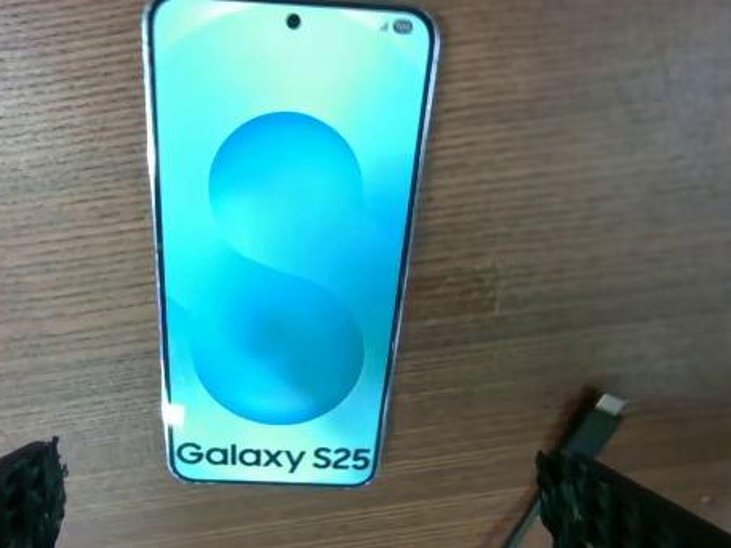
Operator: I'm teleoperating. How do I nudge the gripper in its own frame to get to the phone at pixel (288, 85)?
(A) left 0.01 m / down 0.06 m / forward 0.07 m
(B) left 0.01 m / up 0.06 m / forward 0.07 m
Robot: B
